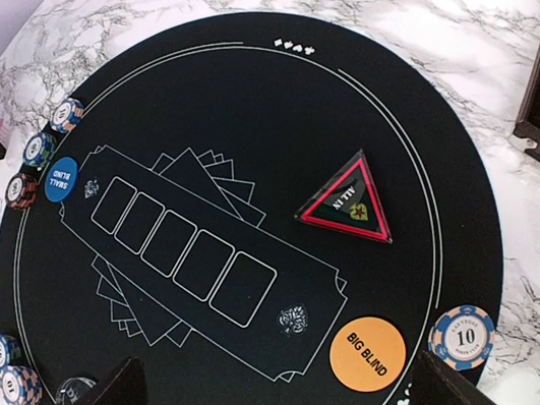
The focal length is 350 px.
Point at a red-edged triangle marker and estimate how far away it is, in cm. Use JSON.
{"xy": [347, 205], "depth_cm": 23.6}
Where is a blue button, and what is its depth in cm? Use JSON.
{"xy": [62, 176], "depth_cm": 31.0}
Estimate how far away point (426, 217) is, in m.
0.226
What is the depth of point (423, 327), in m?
0.204
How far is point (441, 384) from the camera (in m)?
0.075
